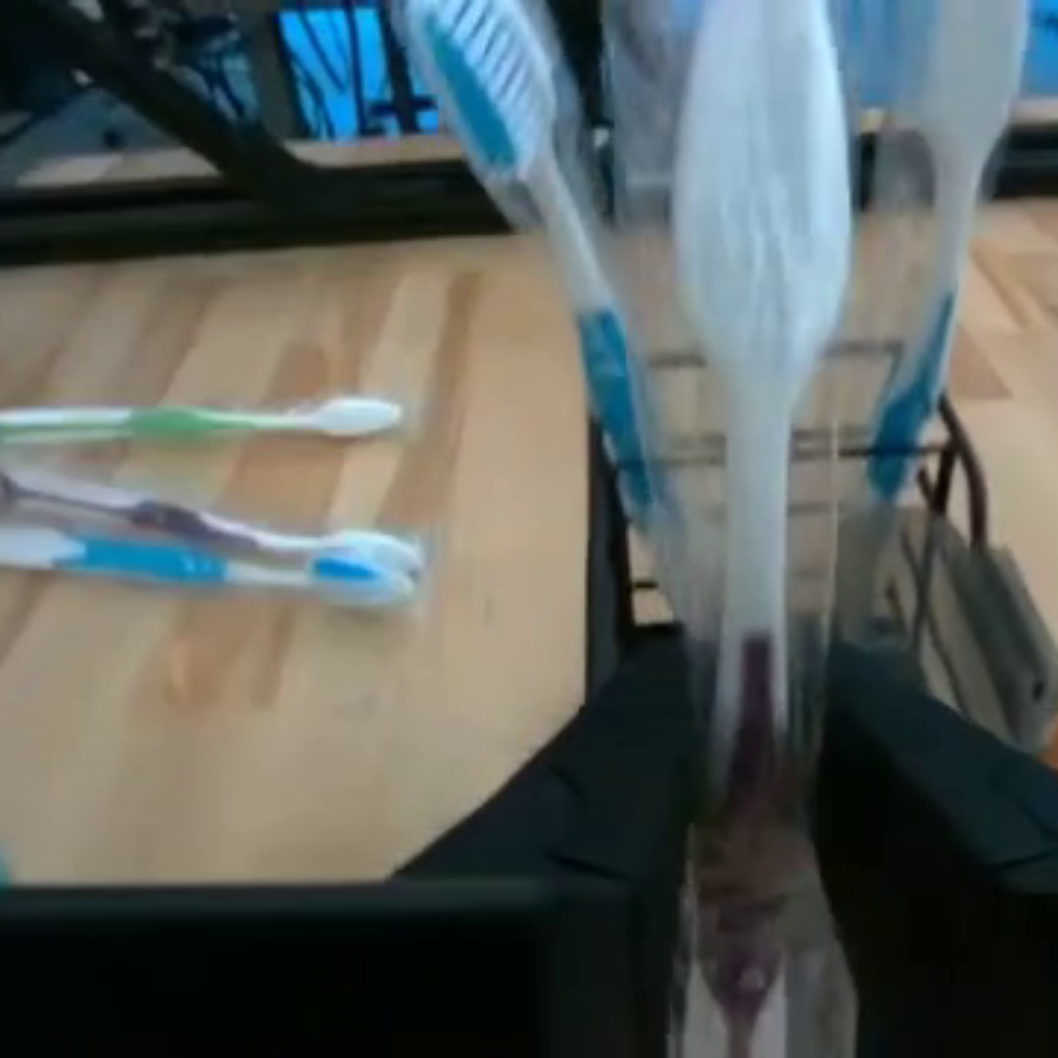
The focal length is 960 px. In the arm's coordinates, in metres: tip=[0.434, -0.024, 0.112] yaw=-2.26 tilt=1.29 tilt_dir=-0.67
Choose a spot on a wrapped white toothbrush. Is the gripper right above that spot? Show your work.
Wrapped white toothbrush: at (756, 204)
Spot straight below the gripper: (760, 686)
Offset right in the image ≈ 0.001 m
Offset up in the image ≈ 0.011 m
Image right, in the arm's axes = (cos(yaw), sin(yaw)) = (cos(-2.26), sin(-2.26)) = (-0.636, -0.772)
Image up, in the arm's axes = (-sin(yaw), cos(yaw)) = (0.772, -0.636)
Move = offset right × image right + offset up × image up = 0.001 × (-0.636, -0.772) + 0.011 × (0.772, -0.636) = (0.008, -0.008) m
Target = tip + move = (0.434, -0.024) + (0.008, -0.008) = (0.442, -0.032) m
Length of the move = √(0.008² + (-0.008)²) = 0.011 m
Lined up (within 0.02 m)? 0.011 < 0.02, so yes
